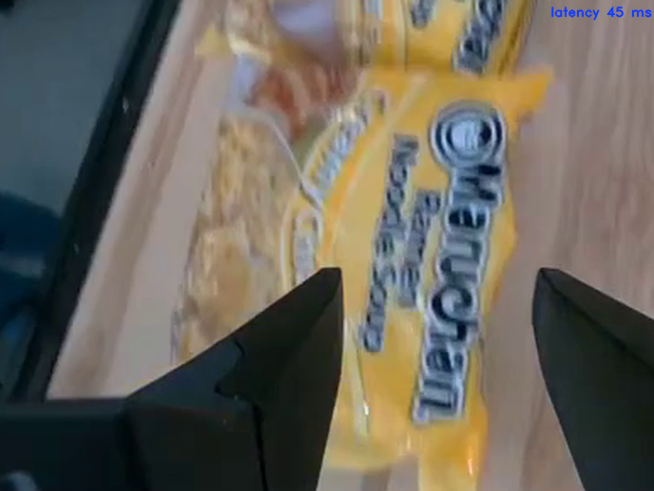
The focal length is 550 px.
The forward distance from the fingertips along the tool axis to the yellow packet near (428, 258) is 5.9 centimetres.
